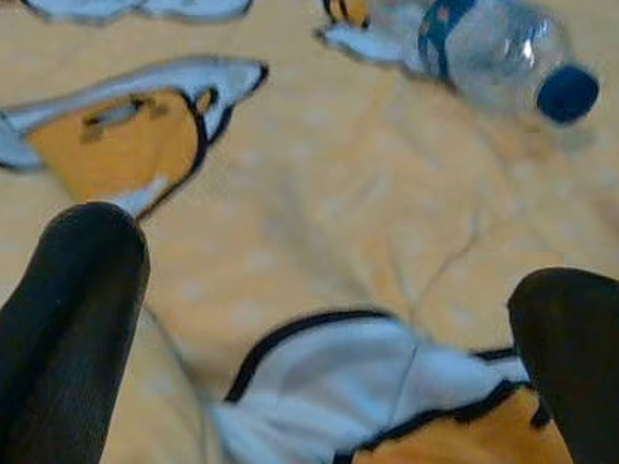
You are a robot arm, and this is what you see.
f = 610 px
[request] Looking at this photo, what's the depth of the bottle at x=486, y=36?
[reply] 0.359 metres
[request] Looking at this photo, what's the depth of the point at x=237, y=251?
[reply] 0.267 metres
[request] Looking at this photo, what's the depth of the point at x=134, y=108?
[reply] 0.353 metres
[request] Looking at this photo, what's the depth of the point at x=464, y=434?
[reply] 0.222 metres
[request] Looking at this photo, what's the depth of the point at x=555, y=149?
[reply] 0.346 metres
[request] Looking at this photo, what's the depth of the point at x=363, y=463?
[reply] 0.213 metres
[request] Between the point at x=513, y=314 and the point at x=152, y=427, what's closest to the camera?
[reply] the point at x=513, y=314
